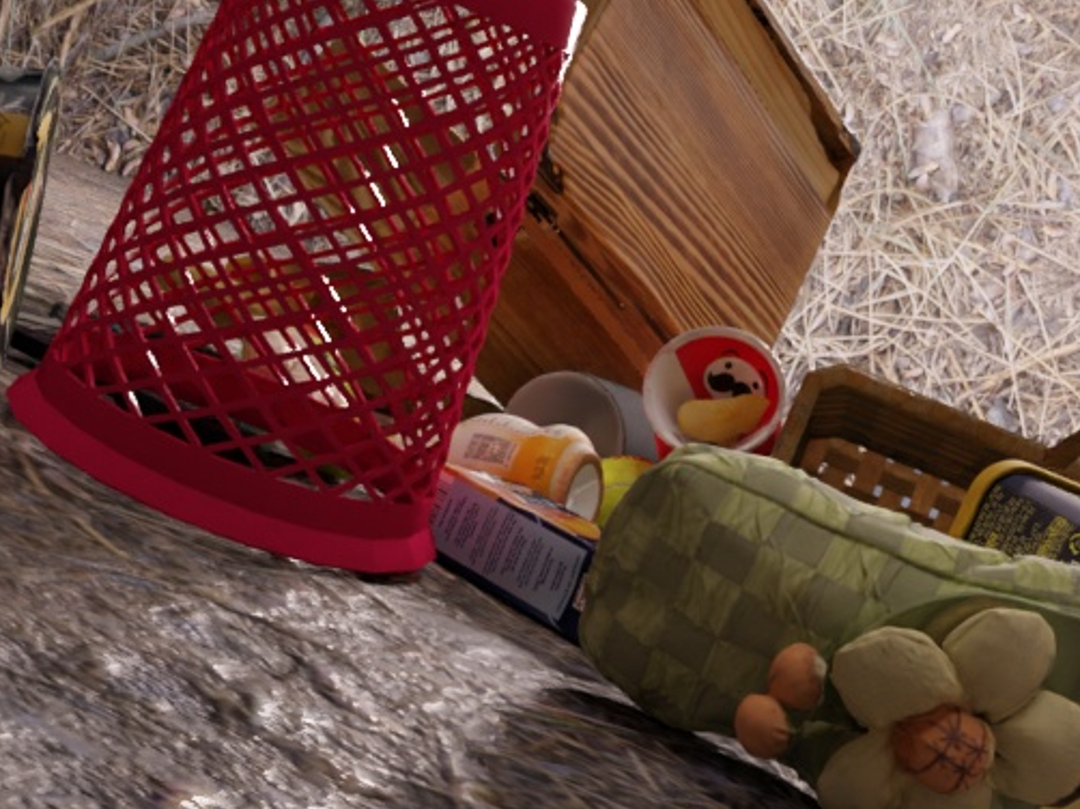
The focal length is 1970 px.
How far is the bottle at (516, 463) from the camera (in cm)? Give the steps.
Opposite edges: (452, 432), (606, 491)
Real span ≈ 7.9 cm
Apparent span = √((606 − 452)² + (491 − 432)²) = 165 px
Distance from the camera = focal length × real span / apparent span = 1970 × 7.9 / 165 = 94.3 cm
